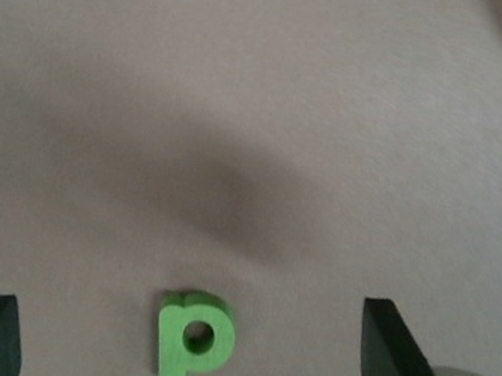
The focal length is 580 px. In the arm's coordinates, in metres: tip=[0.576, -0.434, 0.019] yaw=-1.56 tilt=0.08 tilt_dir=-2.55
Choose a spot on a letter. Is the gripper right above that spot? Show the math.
Letter: pixel (190, 340)
Spot straight below the gripper: (191, 297)
Offset right in the picture ≈ -0.001 m
Offset up in the picture ≈ -0.017 m
Picture right, in the arm's axes = (cos(yaw), sin(yaw)) = (cos(-1.56), sin(-1.56)) = (0.011, -1.000)
Picture up, in the arm's axes = (-sin(yaw), cos(yaw)) = (1.000, 0.011)
Move = offset right × picture right + offset up × picture up = -0.001 × (0.011, -1.000) + (-0.017) × (1.000, 0.011) = (-0.017, 0.001) m
New position = tip + move = (0.576, -0.434) + (-0.017, 0.001) = (0.559, -0.433) m
Length of the move = √((-0.017)² + 0.001²) = 0.017 m
Lined up (within 0.02 m)? 0.017 < 0.02, so yes
